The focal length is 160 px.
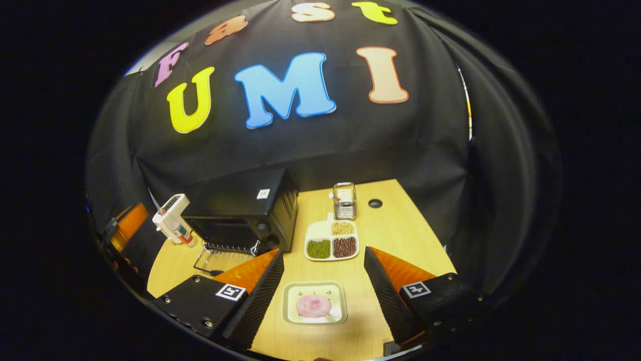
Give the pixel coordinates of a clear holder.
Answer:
[344, 200]

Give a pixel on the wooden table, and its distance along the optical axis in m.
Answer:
(396,235), 0.425 m

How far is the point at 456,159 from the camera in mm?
514

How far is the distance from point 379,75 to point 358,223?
59.0 cm

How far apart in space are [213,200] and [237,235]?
0.14 meters

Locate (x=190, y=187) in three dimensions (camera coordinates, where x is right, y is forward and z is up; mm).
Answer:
(-681, 622, -20)

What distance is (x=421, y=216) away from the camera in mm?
464

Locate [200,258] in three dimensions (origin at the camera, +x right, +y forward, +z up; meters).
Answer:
(-0.468, 0.413, -0.324)

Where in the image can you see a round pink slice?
[313,305]

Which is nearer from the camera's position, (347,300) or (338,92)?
(347,300)

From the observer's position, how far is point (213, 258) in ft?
1.37

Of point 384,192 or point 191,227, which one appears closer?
point 191,227

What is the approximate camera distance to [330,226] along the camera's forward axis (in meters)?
0.49

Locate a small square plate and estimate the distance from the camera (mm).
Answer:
[334,290], 303 mm

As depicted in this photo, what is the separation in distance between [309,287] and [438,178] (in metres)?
0.69

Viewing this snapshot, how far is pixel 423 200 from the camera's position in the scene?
0.65m

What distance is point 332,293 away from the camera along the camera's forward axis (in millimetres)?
295

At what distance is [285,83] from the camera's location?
43.0 cm

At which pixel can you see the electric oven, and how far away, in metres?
(250, 210), 0.345 metres

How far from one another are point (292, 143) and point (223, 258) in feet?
1.75

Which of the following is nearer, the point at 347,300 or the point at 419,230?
the point at 347,300

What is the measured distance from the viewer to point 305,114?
0.50 meters
